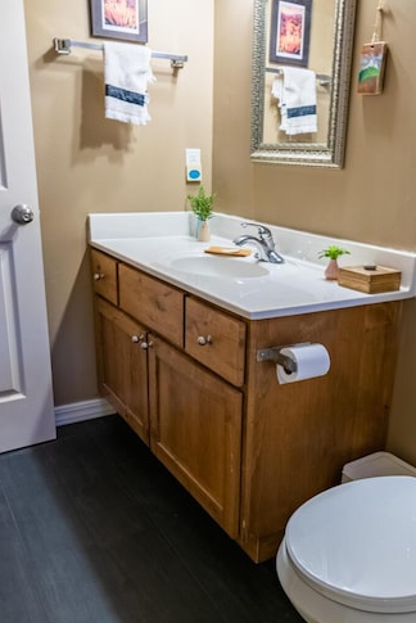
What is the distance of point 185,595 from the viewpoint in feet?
4.95

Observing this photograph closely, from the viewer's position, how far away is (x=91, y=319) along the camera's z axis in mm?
2404

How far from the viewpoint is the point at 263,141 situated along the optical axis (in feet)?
6.86

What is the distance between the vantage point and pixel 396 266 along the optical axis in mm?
1573

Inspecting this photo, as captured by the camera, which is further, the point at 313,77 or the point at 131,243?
the point at 131,243

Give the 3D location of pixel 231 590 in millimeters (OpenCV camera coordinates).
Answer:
(69, 777, 1518)

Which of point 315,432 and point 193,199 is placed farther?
point 193,199

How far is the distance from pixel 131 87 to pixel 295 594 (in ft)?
5.94

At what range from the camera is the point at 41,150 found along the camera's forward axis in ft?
7.09

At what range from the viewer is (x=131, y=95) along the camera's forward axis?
7.02 feet

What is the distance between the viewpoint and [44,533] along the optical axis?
177cm

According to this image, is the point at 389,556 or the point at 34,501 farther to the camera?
the point at 34,501

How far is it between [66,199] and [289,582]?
1669 mm

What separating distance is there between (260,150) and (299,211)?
32 centimetres

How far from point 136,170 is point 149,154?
0.08 metres

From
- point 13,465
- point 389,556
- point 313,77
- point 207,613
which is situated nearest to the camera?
point 389,556

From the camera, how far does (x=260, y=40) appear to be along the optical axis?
81.1 inches

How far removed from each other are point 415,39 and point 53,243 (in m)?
1.47

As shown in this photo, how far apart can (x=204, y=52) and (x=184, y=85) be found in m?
0.17

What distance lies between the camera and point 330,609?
3.24ft

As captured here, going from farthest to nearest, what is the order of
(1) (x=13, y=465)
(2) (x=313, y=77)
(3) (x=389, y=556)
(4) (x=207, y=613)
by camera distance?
(1) (x=13, y=465) → (2) (x=313, y=77) → (4) (x=207, y=613) → (3) (x=389, y=556)

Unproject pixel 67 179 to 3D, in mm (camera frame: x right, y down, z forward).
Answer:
(-530, -504, 2223)

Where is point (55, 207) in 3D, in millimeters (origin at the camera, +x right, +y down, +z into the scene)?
(-576, -396, 2227)
